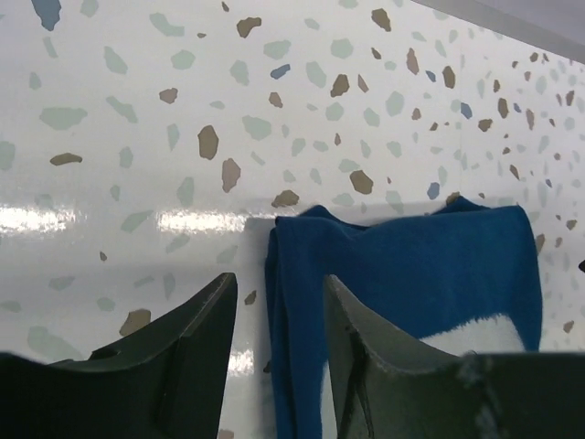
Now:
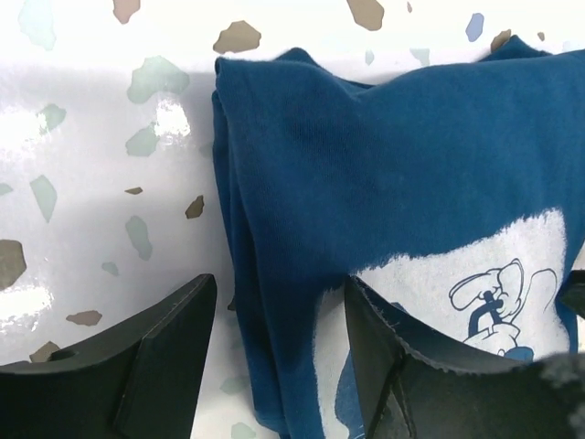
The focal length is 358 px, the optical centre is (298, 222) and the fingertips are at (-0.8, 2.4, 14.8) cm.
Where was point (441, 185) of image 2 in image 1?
[409, 293]
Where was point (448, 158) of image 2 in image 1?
[411, 275]
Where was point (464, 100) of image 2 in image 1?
[420, 239]
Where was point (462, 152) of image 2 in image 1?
[421, 271]
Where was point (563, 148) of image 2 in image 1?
[498, 271]
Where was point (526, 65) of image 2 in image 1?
[464, 217]
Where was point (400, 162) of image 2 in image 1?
[380, 277]
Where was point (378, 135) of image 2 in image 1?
[365, 260]
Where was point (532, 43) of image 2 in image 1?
[474, 200]
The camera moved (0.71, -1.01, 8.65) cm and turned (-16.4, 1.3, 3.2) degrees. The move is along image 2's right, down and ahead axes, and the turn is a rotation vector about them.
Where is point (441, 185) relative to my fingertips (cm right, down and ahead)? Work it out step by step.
Same point in image 1: (409, 293)
Lens distortion: small
With the camera's turn undone = (409, 293) rotated by (16.4, -1.3, -3.2) degrees = (400, 183)
Shift in x = 400 − 441 = -41 px
Pixels from centre = 400 − 298 = 102 px
Depth = (focal length × move right − pixels from centre × move ahead) ÷ shift = (358 × 0.71 − 102 × 8.65) ÷ (-41) = (254.18 − 882.3) ÷ (-41) = -628.12 ÷ (-41) = 15.3 cm
Right of the camera = (x − centre x) × depth ÷ focal length = (441 − 298) × 15.3 ÷ 358 = 6.1 cm
Down from the camera = (y − centre y) × depth ÷ focal length = (185 − 222) × 15.3 ÷ 358 = -1.6 cm
Offset = (right, down, depth) − fingertips = (6.1, -1.6, 15.3) − (-0.8, 2.4, 14.8) = (6.9, -4.0, 0.5) cm
Would closing now pinch that exact spot? no
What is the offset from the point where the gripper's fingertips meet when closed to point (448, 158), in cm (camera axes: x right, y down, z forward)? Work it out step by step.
Same point in image 1: (411, 275)
Lens distortion: small
With the camera's turn undone = (411, 275) rotated by (16.4, -1.3, -3.2) degrees = (402, 166)
Shift in x = 402 − 448 = -46 px
Pixels from centre = 402 − 298 = 104 px
Depth = (focal length × move right − pixels from centre × move ahead) ÷ shift = (358 × 0.71 − 104 × 8.65) ÷ (-46) = (254.18 − 899.6) ÷ (-46) = -645.42 ÷ (-46) = 14.0 cm
Right of the camera = (x − centre x) × depth ÷ focal length = (448 − 298) × 14.0 ÷ 358 = 5.9 cm
Down from the camera = (y − centre y) × depth ÷ focal length = (158 − 222) × 14.0 ÷ 358 = -2.5 cm
Offset = (right, down, depth) − fingertips = (5.9, -2.5, 14.0) − (-0.8, 2.4, 14.8) = (6.7, -4.9, -0.8) cm
Would closing now pinch that exact spot? no
